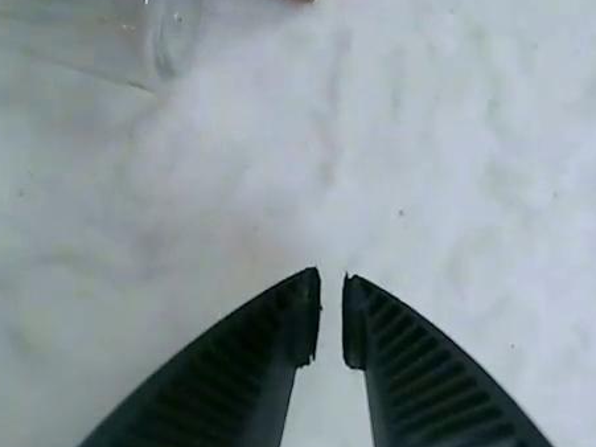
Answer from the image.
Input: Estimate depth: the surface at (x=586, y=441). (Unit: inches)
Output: Estimated at 6.4 in.
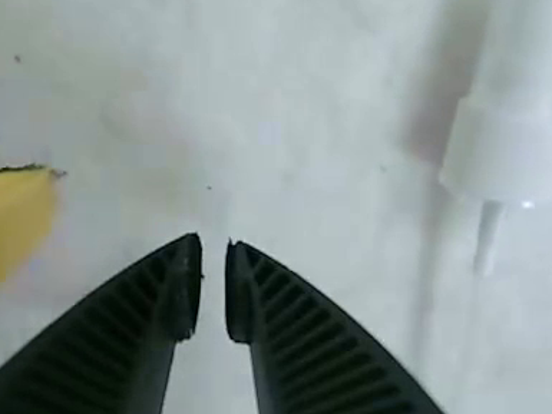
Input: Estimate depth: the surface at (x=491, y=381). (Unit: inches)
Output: Estimated at 6.2 in.
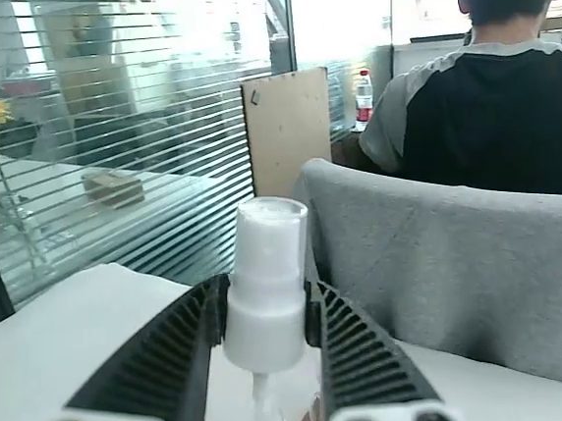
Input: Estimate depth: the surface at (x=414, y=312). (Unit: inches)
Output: Estimated at 21.9 in.
